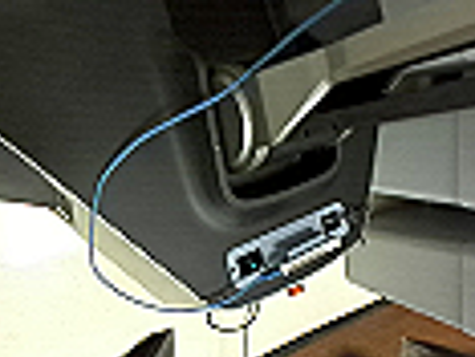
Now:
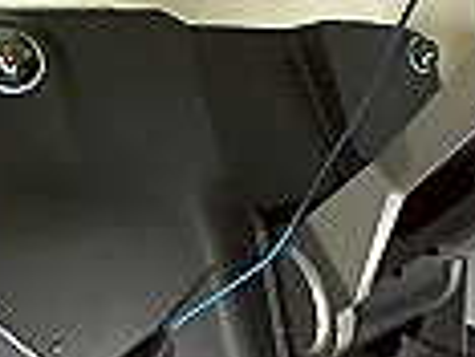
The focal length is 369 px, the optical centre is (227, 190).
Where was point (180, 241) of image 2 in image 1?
[137, 78]
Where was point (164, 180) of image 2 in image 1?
[121, 26]
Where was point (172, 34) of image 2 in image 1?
out of view
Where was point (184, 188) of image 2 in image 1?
[139, 35]
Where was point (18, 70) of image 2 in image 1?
out of view
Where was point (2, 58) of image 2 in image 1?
out of view
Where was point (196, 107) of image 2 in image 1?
out of view
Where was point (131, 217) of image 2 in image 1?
[94, 54]
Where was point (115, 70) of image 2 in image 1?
out of view
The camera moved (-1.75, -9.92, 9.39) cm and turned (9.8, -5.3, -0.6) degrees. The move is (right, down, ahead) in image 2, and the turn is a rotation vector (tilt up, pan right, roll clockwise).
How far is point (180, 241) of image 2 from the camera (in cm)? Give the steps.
Match in image 1: (137, 78)
Lens distortion: small
Without the rotation = (137, 78) rotated by (-9.8, 5.3, 0.6) degrees = (176, 145)
Shift in y = 145 - 241 = -96 px
Pixels from centre = 145 - 190 = -45 px
Depth = (focal length * move down - pixels from centre * move ahead) / shift = (369 * (-9.92) - (-45) * 9.39) / (-96) = (-3660.48 - (-422.55)) / (-96) = -3237.93 / (-96) = 33.7 cm
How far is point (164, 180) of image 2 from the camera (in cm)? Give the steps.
Match in image 1: (121, 26)
Lens distortion: small
Without the rotation = (121, 26) rotated by (-9.8, 5.3, 0.6) degrees = (163, 99)
Shift in y = 99 - 180 = -81 px
Pixels from centre = 99 - 190 = -91 px
Depth = (focal length * move down - pixels from centre * move ahead) / shift = (369 * (-9.92) - (-91) * 9.39) / (-81) = (-3660.48 - (-854.49)) / (-81) = -2805.99 / (-81) = 34.6 cm
